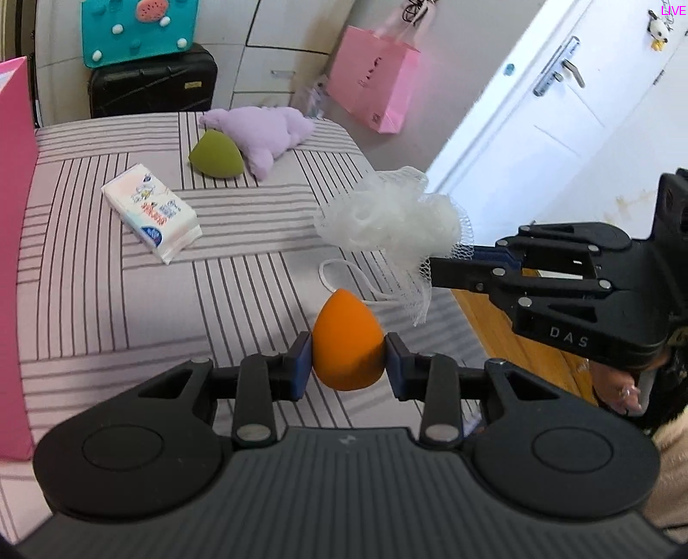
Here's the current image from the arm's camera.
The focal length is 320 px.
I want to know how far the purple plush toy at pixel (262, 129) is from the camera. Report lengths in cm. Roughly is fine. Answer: 29 centimetres
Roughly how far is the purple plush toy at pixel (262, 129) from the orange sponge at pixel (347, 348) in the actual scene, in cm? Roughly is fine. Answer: 24 centimetres
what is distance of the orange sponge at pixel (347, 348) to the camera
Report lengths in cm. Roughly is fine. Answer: 15 centimetres
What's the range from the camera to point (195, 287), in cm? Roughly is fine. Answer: 21 centimetres
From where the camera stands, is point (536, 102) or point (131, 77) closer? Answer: Point (131, 77)
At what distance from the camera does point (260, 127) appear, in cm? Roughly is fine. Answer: 29 centimetres
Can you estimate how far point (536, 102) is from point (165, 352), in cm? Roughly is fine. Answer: 97 centimetres
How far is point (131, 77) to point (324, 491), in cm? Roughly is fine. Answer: 86 centimetres
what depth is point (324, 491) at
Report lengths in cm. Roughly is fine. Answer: 4 centimetres
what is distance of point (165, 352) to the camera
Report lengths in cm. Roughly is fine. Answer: 17 centimetres
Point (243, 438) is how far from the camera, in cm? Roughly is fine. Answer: 6 centimetres
